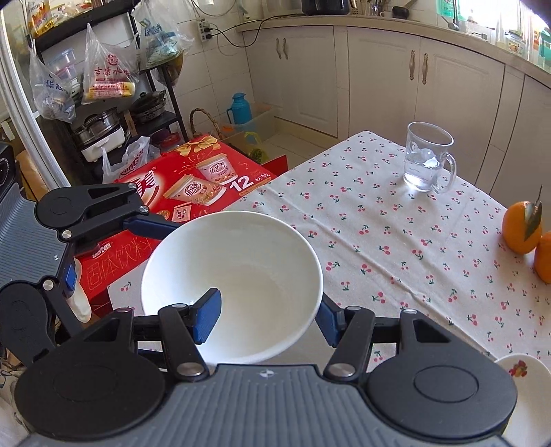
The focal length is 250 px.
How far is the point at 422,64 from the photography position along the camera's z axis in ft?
2.445

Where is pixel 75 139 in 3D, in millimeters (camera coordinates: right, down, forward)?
(-936, -477, 933)

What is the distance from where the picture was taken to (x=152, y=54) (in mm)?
861

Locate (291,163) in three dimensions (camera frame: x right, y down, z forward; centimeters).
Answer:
(15.0, -43.4, 149.4)

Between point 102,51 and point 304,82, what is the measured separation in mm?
1131

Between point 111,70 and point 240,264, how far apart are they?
46.60 inches

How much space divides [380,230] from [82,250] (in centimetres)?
34.3

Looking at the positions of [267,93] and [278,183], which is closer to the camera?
[278,183]

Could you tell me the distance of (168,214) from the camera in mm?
463

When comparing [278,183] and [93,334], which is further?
[278,183]

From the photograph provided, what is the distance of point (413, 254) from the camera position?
0.300 m

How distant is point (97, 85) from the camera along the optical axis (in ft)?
2.616

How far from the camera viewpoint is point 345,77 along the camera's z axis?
43.26 inches

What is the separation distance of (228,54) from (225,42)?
10.2 cm

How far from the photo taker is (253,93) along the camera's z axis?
175.3 cm

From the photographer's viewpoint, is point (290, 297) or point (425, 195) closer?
point (290, 297)

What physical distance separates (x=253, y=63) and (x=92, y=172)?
1.300 m

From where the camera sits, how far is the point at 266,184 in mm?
434

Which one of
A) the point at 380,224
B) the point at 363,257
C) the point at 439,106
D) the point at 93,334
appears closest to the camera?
the point at 93,334

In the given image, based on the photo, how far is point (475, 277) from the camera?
0.842 feet

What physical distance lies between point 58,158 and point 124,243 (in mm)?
1013

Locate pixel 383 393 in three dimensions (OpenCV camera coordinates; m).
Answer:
(0.026, 0.035, 0.045)

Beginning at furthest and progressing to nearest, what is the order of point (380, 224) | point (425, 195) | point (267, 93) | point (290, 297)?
1. point (267, 93)
2. point (425, 195)
3. point (380, 224)
4. point (290, 297)
